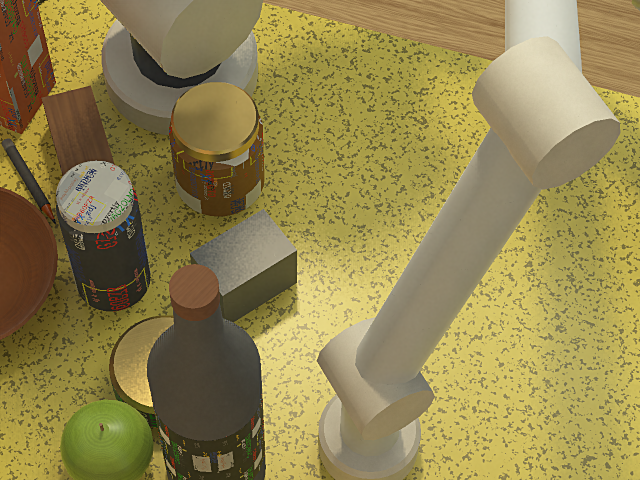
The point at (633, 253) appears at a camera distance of 127.7 cm.
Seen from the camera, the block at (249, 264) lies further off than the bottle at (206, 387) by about 22.3 cm.
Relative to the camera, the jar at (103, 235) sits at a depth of 113.6 cm.
